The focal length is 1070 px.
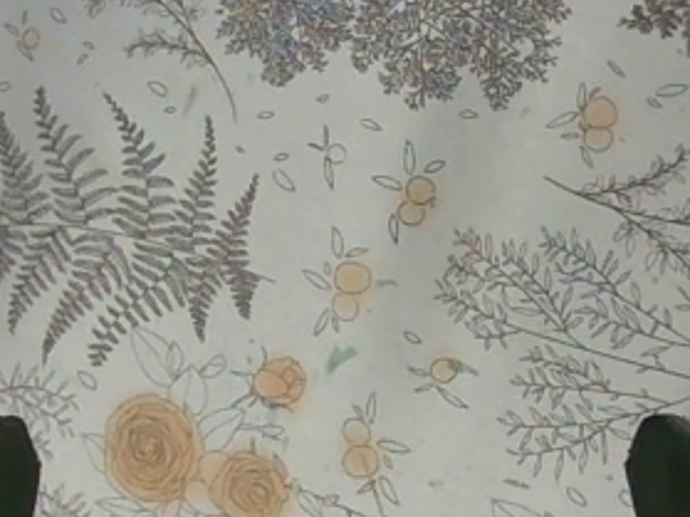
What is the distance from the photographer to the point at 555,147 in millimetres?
335

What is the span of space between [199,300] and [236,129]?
6.1 cm

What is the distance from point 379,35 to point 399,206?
5.7 cm

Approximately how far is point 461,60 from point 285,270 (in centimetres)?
9.1

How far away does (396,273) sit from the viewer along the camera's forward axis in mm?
352

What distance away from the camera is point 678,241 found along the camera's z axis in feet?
1.055

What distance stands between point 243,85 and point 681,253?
15.6cm

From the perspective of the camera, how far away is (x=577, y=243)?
1.088ft

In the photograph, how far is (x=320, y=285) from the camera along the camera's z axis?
1.186ft

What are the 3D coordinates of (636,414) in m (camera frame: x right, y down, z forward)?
(0.089, 0.048, 0.325)

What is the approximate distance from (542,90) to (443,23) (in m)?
0.039

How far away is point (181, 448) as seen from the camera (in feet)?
1.242

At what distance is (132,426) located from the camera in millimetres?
386

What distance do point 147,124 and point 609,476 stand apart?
0.199m

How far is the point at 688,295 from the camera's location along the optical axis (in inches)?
12.60

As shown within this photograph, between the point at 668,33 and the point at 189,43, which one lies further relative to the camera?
the point at 189,43

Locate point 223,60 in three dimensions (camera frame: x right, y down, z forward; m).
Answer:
(-0.042, -0.068, 0.375)

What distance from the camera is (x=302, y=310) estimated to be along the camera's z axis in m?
0.363

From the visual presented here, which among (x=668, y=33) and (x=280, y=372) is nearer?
(x=668, y=33)

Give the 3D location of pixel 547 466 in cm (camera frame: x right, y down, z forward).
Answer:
(6.4, 6.5, 33.4)
